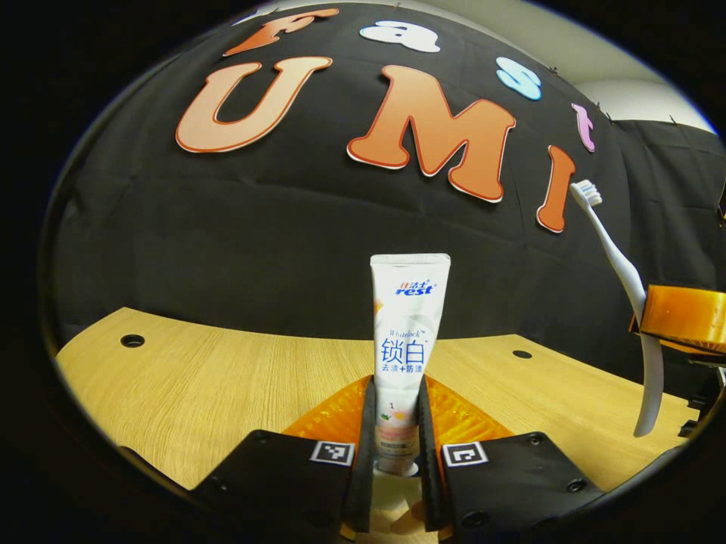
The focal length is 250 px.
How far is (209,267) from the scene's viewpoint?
410mm

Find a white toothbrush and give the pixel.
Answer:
[618,264]

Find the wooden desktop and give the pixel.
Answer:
(217, 384)

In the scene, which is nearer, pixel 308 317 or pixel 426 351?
pixel 426 351

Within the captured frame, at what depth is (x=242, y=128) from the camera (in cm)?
34.5

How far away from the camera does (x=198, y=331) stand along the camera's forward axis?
1.339 feet

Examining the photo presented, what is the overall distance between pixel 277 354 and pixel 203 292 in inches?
8.37

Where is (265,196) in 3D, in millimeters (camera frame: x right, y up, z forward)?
(-182, 154, 398)

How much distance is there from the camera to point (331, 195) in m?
0.422

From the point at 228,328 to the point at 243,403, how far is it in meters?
0.239

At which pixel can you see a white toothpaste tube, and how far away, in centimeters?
[407, 325], 11.2 centimeters

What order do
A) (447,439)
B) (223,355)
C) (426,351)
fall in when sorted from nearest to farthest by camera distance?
(447,439), (426,351), (223,355)

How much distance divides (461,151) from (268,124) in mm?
405

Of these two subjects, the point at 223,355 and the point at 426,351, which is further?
the point at 223,355

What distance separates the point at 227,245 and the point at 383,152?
35.4cm

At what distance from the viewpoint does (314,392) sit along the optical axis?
0.325 m

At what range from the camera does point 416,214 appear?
0.464 metres

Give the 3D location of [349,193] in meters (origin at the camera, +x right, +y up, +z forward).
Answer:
(-0.029, 0.165, 0.427)

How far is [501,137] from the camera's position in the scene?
0.438 metres

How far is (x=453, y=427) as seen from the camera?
0.076m
